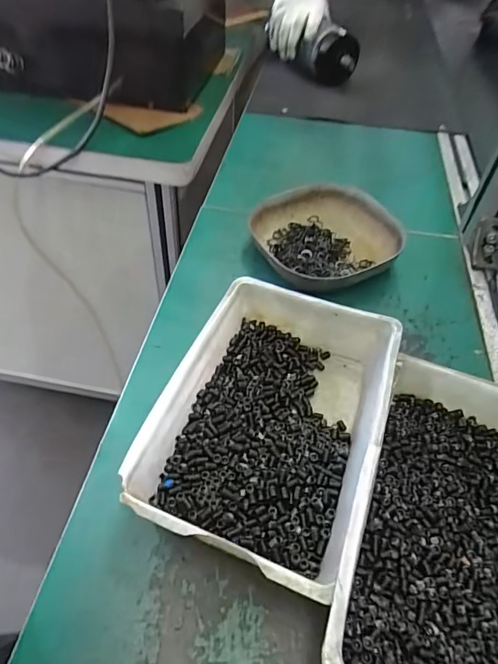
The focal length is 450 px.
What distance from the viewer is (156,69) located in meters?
0.777

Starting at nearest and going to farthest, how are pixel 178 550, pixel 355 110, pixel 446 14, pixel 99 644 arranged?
pixel 99 644, pixel 178 550, pixel 355 110, pixel 446 14

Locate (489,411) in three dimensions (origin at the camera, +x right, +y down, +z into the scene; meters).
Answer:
(0.172, 0.057, 0.318)

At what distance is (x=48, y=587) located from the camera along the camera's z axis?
0.265 m

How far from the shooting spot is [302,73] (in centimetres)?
77.4

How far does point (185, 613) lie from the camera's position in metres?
0.260

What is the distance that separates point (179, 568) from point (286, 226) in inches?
14.12

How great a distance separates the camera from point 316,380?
0.366 metres

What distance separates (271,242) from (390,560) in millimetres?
329

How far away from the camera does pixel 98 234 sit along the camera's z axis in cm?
69.3

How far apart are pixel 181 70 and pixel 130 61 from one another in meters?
0.097

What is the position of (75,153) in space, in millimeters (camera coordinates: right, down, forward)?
(-220, -226, 564)

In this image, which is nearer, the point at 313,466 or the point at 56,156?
the point at 313,466

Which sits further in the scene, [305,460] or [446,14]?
[446,14]

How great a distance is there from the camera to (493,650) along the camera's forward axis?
0.237 m

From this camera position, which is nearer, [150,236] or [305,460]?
[305,460]

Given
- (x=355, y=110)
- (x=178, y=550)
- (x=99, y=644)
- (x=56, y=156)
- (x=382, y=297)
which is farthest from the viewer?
(x=355, y=110)

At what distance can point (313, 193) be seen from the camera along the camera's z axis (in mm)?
503

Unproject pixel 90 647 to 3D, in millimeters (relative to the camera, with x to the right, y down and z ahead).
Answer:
(-88, 176, 248)

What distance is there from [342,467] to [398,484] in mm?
39

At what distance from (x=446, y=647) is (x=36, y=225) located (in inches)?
28.02

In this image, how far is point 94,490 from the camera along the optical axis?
302 mm

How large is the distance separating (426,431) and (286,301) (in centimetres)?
14.3
